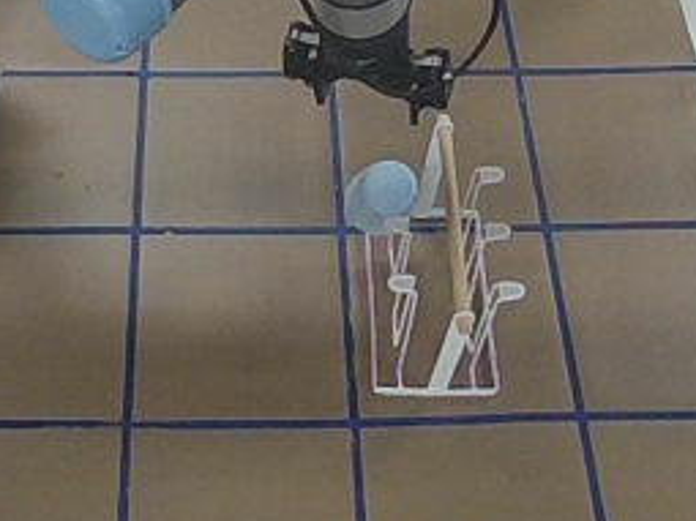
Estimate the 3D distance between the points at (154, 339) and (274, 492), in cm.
21.6
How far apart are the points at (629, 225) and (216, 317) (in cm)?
49.7
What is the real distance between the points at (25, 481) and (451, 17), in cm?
81.3
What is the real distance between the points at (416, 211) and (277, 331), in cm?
21.0
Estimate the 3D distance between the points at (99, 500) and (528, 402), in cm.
46.1
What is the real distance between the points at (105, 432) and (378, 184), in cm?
38.3
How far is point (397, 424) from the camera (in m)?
1.06
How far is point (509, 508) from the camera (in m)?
1.01
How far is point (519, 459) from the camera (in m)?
1.04
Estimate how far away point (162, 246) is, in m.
1.18
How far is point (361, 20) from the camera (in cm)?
75.9
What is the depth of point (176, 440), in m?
1.05
